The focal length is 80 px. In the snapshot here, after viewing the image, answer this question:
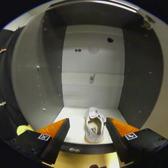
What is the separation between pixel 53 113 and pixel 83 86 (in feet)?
0.73

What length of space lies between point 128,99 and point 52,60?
1.303 feet

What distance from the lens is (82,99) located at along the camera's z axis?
1.435ft

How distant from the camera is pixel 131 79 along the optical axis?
0.30 metres

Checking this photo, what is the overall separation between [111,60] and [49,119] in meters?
0.43

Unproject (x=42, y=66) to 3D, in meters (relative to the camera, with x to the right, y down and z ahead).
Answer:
(-0.138, -0.068, 0.220)

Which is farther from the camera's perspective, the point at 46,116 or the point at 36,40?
the point at 46,116

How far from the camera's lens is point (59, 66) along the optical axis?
37.8 centimetres

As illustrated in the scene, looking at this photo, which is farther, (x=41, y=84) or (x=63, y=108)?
(x=63, y=108)

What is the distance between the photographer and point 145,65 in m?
0.19

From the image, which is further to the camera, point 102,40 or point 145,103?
point 102,40

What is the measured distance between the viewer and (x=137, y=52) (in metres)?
0.23

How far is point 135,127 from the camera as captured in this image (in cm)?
19.2

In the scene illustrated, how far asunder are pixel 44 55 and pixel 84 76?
239 mm

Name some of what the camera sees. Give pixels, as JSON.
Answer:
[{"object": "white lace-up sneaker", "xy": [95, 126]}]

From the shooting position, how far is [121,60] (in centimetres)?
36.7

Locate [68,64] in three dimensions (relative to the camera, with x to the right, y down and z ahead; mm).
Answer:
(-85, -122, 399)

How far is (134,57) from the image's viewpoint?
25.7 centimetres
